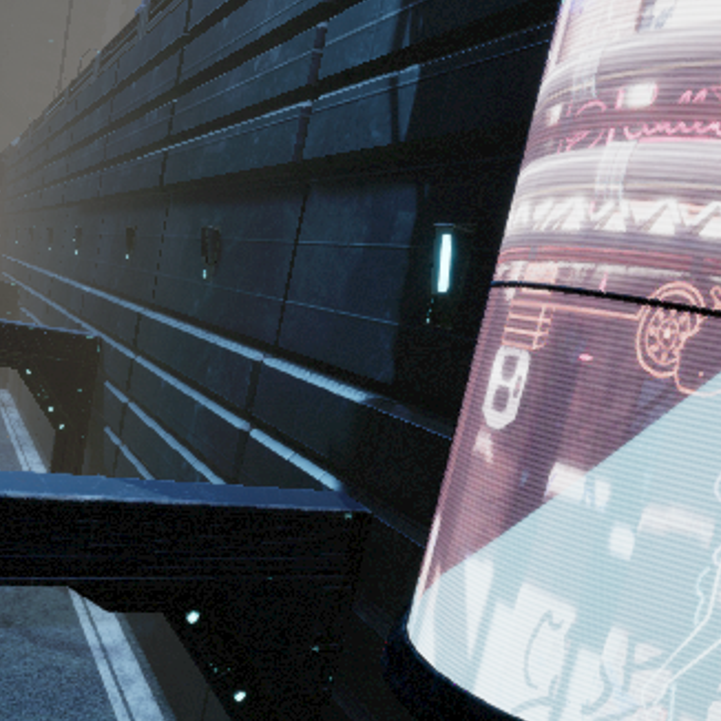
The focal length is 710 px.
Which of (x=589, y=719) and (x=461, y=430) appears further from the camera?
(x=461, y=430)

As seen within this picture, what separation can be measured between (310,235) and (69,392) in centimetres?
1010

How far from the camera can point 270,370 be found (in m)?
8.75

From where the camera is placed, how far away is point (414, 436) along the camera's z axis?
6.19 m

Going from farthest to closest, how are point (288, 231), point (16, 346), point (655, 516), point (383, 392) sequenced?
point (16, 346)
point (288, 231)
point (383, 392)
point (655, 516)

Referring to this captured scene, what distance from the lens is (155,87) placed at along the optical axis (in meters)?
15.2

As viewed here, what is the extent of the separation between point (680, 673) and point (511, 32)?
504 cm

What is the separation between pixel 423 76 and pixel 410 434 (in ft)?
11.0

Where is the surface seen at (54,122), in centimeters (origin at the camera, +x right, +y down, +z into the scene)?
(-1215, -928, 2802)

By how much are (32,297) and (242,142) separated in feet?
68.6

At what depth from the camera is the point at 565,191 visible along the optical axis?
5539 mm

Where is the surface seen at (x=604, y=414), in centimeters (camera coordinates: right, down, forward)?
(162, 38, 490)

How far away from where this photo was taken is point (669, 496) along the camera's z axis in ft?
15.2

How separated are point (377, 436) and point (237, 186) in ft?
19.5

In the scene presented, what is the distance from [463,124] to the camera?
6.33 m

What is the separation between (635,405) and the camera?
4718 mm

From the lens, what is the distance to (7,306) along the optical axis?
3141 centimetres

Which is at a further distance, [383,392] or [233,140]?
[233,140]

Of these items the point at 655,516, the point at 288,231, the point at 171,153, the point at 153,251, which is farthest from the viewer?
the point at 153,251

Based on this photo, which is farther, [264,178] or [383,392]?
[264,178]

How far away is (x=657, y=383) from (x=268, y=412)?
16.5ft

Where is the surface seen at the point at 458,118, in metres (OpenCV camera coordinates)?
(0.81, -2.04, 6.39)

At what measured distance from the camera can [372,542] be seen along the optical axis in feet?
21.2
